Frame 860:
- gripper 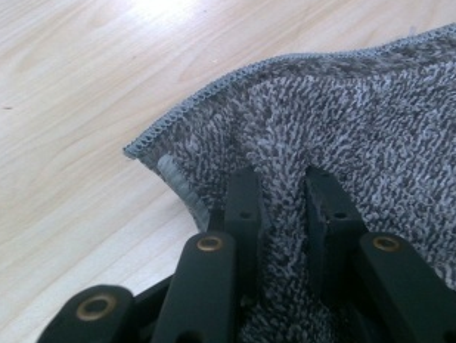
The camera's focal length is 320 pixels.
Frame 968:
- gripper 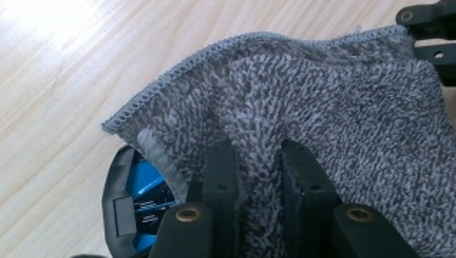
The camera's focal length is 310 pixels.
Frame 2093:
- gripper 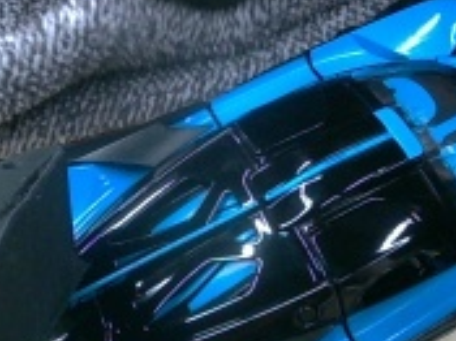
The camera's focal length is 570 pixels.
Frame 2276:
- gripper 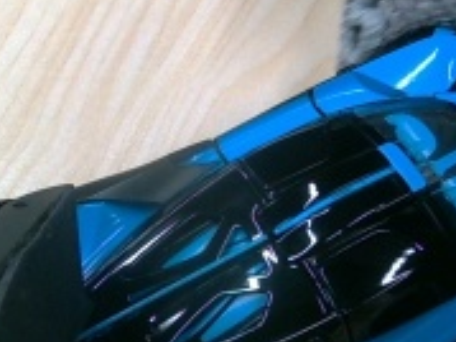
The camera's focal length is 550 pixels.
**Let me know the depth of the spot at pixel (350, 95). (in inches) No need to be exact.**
Estimated at 5 inches.

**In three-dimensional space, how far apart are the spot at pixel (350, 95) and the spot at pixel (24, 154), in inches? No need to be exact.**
~4 inches

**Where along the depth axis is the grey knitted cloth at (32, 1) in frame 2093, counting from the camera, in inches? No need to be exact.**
Maybe 5 inches.

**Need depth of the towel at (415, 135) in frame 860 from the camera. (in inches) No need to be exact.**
It's about 4 inches away.

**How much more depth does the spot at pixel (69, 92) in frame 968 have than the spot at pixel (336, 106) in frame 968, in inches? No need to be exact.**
The spot at pixel (69, 92) in frame 968 sits 3 inches further back.

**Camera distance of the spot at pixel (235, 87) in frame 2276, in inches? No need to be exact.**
Roughly 6 inches from the viewpoint.

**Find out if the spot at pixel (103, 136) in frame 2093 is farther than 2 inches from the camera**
yep

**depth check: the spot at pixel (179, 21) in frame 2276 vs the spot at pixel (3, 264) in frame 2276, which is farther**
My answer is the spot at pixel (179, 21) in frame 2276.

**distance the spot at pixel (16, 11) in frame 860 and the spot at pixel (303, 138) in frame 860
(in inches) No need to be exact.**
Approximately 8 inches.

